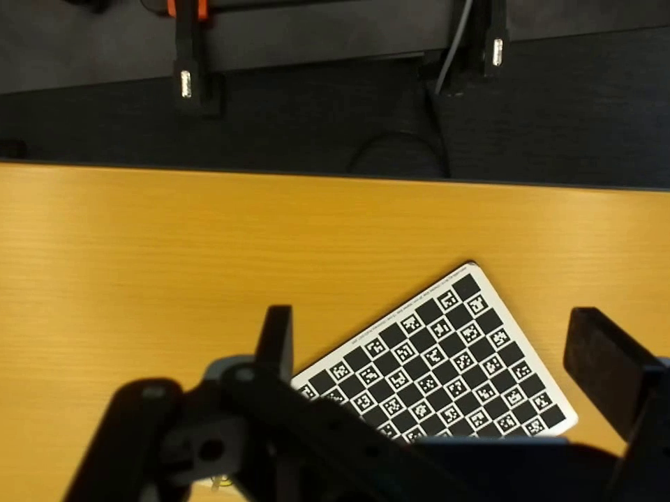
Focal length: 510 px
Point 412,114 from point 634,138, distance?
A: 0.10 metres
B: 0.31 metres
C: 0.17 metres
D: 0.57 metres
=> D
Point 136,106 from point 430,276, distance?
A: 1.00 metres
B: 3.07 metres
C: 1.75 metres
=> A
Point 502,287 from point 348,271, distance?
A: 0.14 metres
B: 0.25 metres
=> A
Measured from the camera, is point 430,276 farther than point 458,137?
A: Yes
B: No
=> B
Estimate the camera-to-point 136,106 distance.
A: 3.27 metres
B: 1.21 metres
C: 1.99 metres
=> B
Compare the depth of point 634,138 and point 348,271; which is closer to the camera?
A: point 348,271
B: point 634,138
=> A
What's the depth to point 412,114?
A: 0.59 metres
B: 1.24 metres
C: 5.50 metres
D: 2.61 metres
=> B
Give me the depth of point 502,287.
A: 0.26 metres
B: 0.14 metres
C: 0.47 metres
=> C
